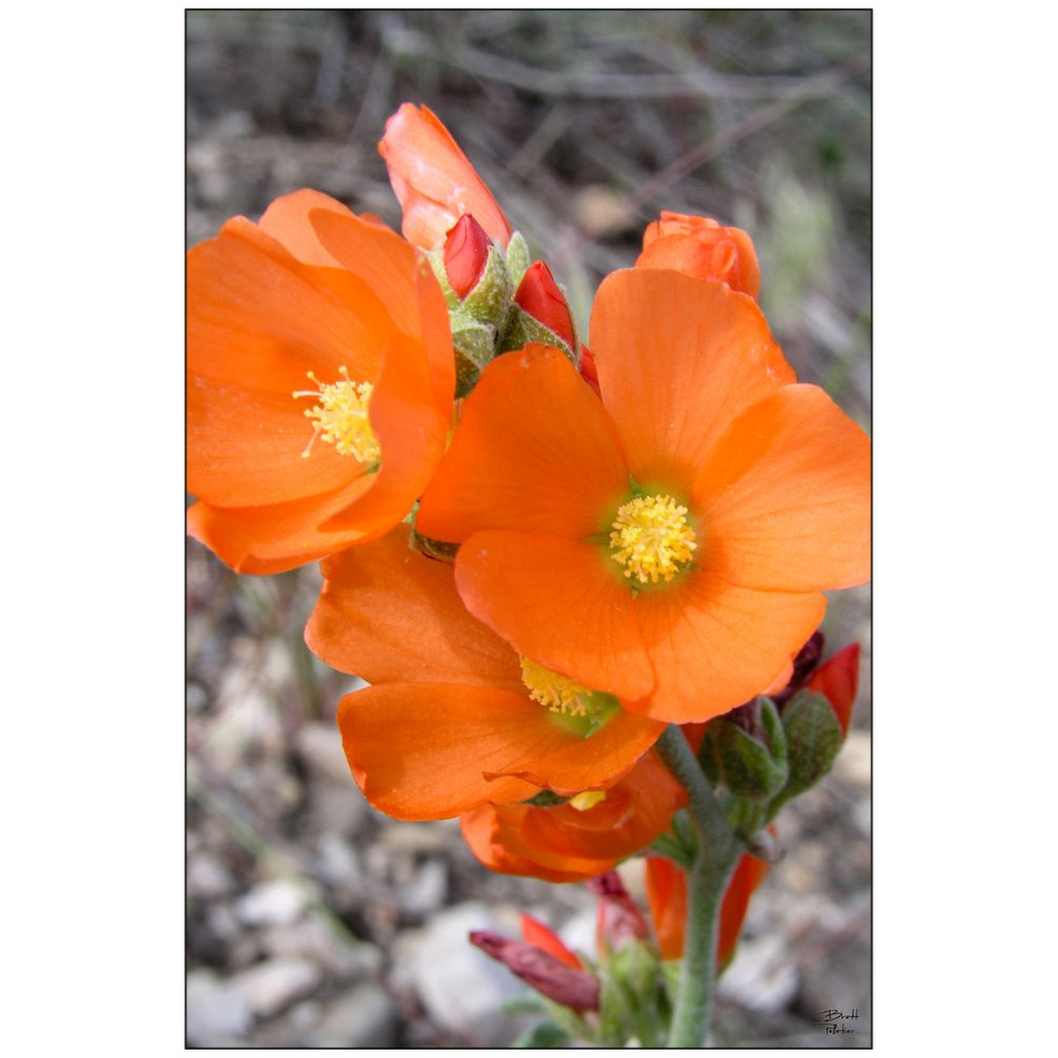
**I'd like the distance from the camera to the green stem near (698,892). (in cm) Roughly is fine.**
14 cm

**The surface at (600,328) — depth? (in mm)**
121 mm

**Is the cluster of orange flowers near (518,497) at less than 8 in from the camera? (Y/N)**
Y

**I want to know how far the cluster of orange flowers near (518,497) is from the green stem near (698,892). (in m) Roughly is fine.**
0.04 m

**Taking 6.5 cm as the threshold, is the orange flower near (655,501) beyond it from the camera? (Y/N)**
Y

